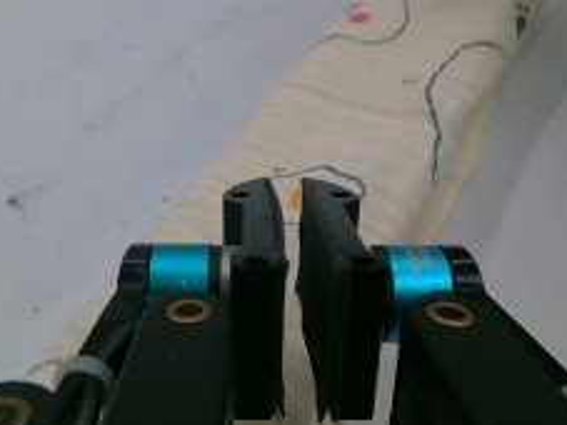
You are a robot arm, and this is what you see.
Locate the cloth with one point.

<400, 88>

Quick one: depth of the point at <545, 331> (cm)?

Looking through the camera, the point at <545, 331> is about 16.9 cm away.

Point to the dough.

I'd need a view that shows the dough, and this one doesn't.

